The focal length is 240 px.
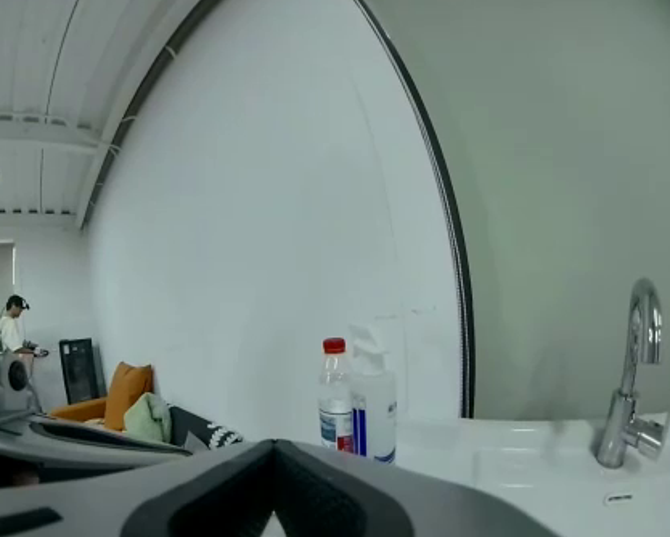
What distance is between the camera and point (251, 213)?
68.1 cm

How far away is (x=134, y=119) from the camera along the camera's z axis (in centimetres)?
148.2

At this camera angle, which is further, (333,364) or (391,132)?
(391,132)

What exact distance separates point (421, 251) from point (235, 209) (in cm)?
55.3

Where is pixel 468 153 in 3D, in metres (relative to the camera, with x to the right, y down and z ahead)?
(0.340, -0.293, 0.597)

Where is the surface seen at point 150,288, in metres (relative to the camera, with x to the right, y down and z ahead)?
(-0.970, 0.069, 1.047)

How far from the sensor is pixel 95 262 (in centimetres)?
198.3

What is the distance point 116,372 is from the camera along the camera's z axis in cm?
100.2

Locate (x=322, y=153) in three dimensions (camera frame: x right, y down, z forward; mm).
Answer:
(-22, -275, 579)

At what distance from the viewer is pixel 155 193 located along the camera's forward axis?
1079mm

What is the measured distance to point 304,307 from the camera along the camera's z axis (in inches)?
22.29

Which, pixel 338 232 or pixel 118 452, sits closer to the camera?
pixel 118 452

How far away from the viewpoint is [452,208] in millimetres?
592

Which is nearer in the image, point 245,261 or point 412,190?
point 412,190

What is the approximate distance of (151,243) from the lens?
105.3 cm

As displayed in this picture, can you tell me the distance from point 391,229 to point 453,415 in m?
0.366

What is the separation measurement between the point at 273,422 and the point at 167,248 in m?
0.889

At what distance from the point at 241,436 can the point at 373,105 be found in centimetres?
100.7

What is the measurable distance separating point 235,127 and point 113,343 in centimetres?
211.8

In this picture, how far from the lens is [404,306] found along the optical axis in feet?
1.506

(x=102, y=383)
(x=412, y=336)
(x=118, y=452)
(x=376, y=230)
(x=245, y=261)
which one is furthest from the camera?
(x=102, y=383)

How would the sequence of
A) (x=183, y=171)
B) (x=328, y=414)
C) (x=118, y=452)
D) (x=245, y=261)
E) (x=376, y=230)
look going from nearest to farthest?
(x=118, y=452), (x=328, y=414), (x=376, y=230), (x=245, y=261), (x=183, y=171)

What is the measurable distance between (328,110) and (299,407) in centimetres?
74.8
